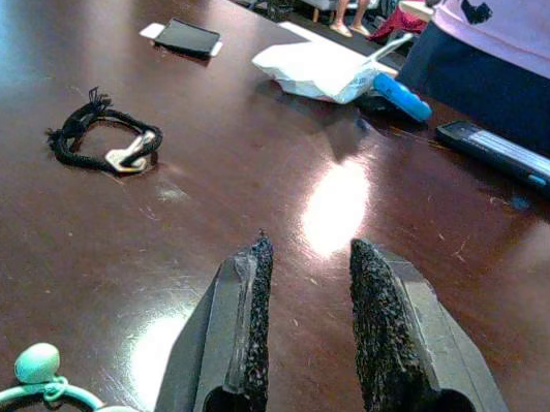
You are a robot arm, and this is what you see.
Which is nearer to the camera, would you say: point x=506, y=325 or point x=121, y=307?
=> Looking at point x=506, y=325 and point x=121, y=307, what sits nearer the lens is point x=121, y=307.
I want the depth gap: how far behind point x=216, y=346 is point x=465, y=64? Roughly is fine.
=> The additional distance from the camera to point x=465, y=64, beyond point x=216, y=346, is 49 cm.
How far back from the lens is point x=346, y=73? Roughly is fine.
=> In camera coordinates, point x=346, y=73 has a depth of 42 cm.
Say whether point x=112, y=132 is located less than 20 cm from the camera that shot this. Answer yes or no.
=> no
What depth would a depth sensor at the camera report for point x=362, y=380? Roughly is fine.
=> In this image, the depth of point x=362, y=380 is roughly 9 cm.
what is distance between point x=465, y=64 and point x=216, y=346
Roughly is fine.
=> The distance from point x=465, y=64 to point x=216, y=346 is 60 cm.
